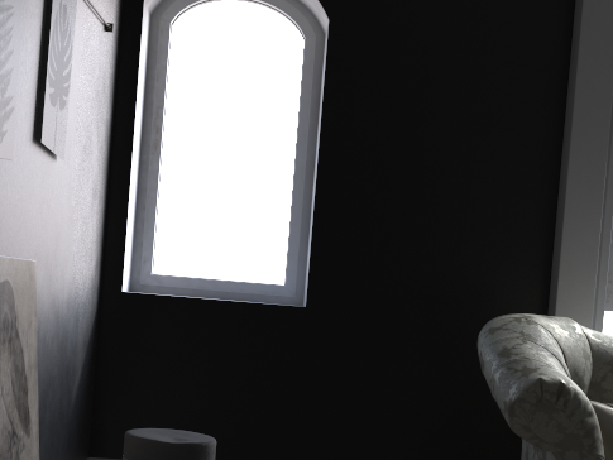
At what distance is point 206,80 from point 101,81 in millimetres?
873

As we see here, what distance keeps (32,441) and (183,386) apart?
119 inches

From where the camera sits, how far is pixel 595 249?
5.07 m

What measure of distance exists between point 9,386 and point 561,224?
3.61 m

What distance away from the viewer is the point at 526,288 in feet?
17.0

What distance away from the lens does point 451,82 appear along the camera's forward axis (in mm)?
5230

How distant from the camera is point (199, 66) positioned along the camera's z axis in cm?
553

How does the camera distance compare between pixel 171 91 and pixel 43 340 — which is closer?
pixel 43 340

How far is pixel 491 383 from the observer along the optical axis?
375 cm

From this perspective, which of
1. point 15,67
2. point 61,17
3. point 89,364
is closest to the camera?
point 15,67

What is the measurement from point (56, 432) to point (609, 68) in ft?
9.52

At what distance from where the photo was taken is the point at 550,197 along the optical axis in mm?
5218

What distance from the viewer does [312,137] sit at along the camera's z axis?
5.49 metres

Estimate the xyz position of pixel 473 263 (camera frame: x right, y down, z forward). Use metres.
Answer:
(0.78, 0.15, 5.19)

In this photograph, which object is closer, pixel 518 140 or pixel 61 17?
pixel 61 17

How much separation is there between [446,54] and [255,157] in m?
1.04

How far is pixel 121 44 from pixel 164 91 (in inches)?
14.6

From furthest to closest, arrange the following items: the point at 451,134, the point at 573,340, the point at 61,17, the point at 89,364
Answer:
1. the point at 451,134
2. the point at 89,364
3. the point at 573,340
4. the point at 61,17

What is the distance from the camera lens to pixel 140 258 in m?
5.43

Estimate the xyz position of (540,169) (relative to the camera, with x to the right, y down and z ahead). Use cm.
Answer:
(109, -28, 522)

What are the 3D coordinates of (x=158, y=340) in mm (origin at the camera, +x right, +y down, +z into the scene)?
(-666, 502, 5108)

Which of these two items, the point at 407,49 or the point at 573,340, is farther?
the point at 407,49

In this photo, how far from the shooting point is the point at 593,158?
16.7ft
